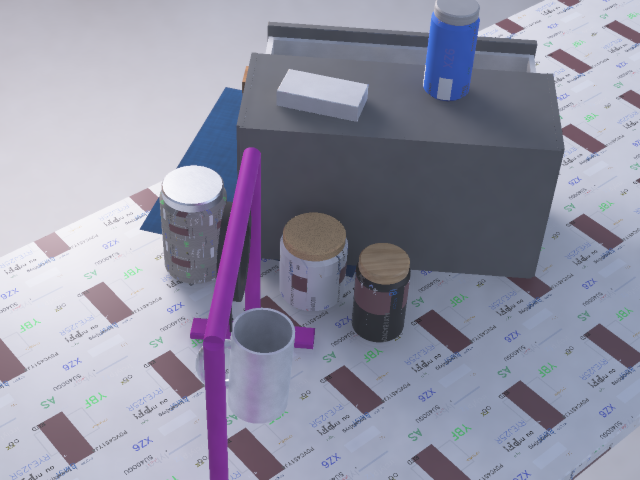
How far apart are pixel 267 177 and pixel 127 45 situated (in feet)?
6.952

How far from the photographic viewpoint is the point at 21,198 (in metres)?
2.890

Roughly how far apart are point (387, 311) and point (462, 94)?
0.995ft

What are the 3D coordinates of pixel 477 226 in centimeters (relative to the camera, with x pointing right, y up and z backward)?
(21.1, 1.8, -148.3)

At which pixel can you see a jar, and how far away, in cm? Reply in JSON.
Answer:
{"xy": [191, 222], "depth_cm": 142.5}

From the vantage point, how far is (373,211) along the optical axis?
147.8 centimetres

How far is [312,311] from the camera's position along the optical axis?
148.0cm

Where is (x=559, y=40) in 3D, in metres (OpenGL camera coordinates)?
(0.432, 0.360, -1.997)

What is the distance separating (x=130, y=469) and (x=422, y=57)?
0.721 metres

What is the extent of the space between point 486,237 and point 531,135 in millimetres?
162

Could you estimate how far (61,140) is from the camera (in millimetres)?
3075

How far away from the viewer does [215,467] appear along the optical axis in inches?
45.12

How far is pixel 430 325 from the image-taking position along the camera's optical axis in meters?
1.470

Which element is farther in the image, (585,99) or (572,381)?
(585,99)

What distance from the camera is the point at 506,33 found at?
2.008 m

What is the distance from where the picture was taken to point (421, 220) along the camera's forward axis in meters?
1.483

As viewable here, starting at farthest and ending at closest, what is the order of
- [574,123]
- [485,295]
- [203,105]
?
[203,105] → [574,123] → [485,295]

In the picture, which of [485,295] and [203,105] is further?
[203,105]
